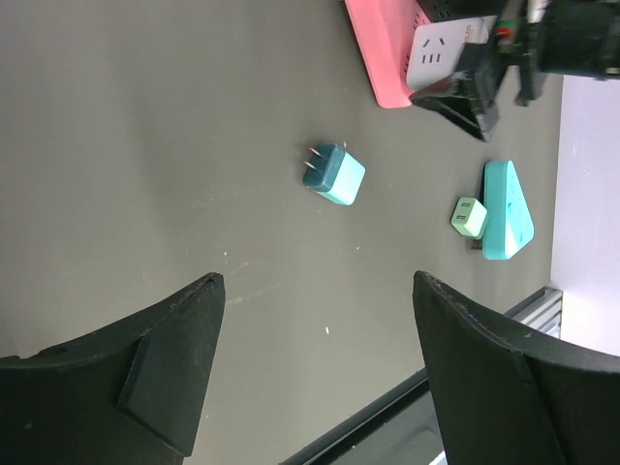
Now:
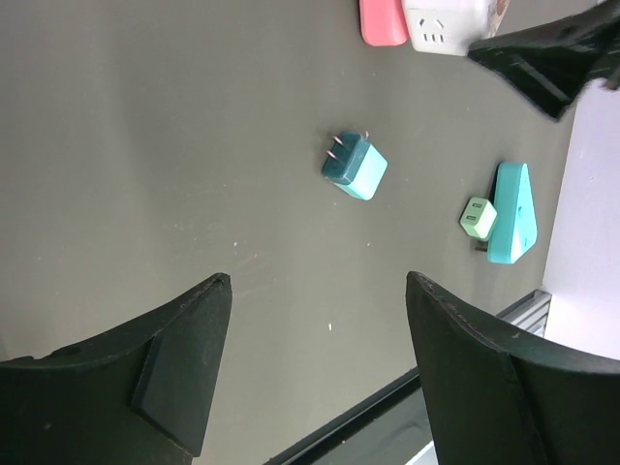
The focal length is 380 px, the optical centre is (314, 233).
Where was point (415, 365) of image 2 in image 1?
[422, 367]
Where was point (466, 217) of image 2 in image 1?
[456, 217]
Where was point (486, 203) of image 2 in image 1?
[474, 202]
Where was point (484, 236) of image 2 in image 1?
[477, 234]
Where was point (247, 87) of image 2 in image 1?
[224, 110]
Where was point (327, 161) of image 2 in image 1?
[308, 171]
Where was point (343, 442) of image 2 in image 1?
[353, 447]
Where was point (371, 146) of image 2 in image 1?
[347, 154]
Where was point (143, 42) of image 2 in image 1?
[127, 79]
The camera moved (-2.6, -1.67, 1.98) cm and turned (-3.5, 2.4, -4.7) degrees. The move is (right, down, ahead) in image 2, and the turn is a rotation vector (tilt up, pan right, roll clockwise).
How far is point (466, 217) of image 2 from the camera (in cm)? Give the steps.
In image 1: (456, 217)
Lens distortion: small
Without the rotation = (456, 217) rotated by (3.5, -2.4, 4.7) degrees = (440, 205)
Parallax in x = 440 - 466 = -26 px
Pixels from centre = 440 - 314 = 126 px
Depth = (focal length * move right - pixels from centre * move ahead) / parallax = (380 * (-2.6) - 126 * 1.98) / (-26) = (-988 - 249.48) / (-26) = -1237.48 / (-26) = 47.6 cm
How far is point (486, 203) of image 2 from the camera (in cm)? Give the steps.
In image 1: (474, 202)
Lens distortion: small
Without the rotation = (474, 202) rotated by (3.5, -2.4, 4.7) degrees = (459, 192)
Parallax in x = 459 - 486 = -27 px
Pixels from centre = 459 - 314 = 145 px
Depth = (focal length * move right - pixels from centre * move ahead) / parallax = (380 * (-2.6) - 145 * 1.98) / (-27) = (-988 - 287.1) / (-27) = -1275.1 / (-27) = 47.2 cm
